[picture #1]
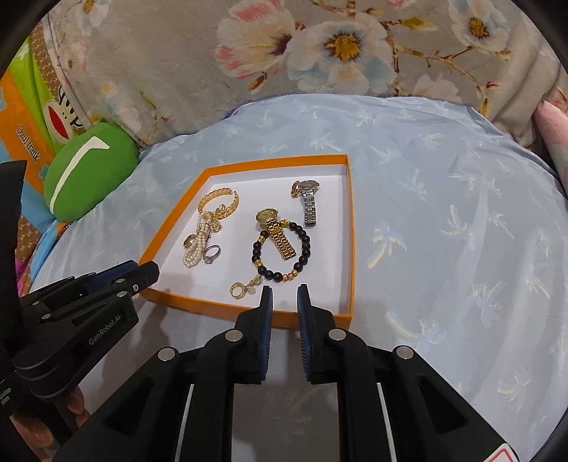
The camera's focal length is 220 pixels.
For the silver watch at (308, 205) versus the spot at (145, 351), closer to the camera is the spot at (145, 351).
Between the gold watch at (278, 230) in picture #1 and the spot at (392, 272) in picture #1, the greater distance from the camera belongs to the gold watch at (278, 230) in picture #1.
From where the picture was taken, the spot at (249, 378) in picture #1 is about 2.6 inches away.
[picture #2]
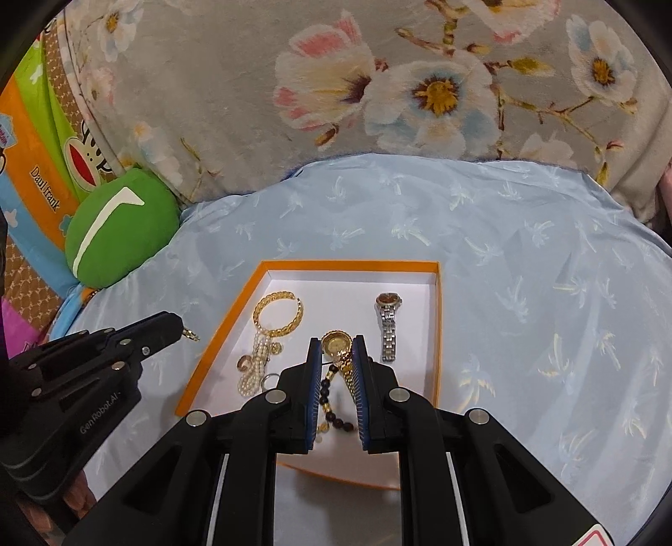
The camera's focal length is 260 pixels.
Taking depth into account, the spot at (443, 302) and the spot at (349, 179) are 9.6 inches apart.
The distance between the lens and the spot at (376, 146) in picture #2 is 15.6 inches.
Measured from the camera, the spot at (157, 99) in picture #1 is 15.6 inches away.
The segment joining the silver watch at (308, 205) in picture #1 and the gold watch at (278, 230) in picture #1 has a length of 1.8 inches.
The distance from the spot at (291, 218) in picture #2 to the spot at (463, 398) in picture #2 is 13.5 inches.
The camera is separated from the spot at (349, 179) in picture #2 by 15.0 inches.
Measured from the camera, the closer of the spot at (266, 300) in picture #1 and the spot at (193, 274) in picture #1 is the spot at (266, 300) in picture #1.
